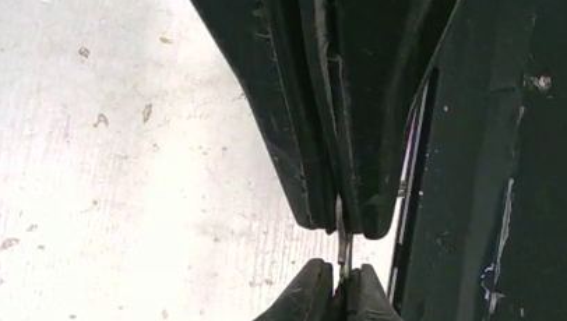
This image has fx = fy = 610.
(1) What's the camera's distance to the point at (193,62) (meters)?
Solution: 0.355 meters.
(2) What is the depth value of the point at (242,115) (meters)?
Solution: 0.357 meters.
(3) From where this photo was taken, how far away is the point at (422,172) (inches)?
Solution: 14.7 inches.
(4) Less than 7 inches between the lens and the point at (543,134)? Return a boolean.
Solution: False
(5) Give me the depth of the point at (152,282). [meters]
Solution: 0.338 meters.
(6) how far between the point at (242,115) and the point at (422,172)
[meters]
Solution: 0.116 meters.
